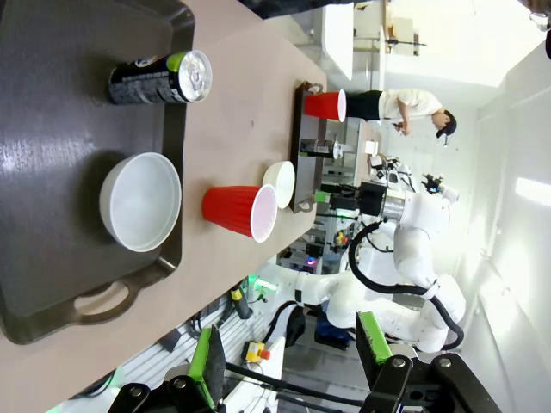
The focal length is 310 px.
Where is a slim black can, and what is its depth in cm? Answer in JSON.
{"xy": [159, 77], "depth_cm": 25.9}
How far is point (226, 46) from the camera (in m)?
0.497
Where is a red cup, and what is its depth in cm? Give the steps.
Location: (325, 105)
Opposite edges: (325, 92), (325, 120)
Apparent span = 120 - 92 = 28 px
True span ≈ 8.6 cm
Distance from the camera = focal length * true span / apparent span = 310 * 8.6 / 28 = 95.2 cm
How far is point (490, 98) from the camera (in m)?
3.315
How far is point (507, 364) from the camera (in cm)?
216.3
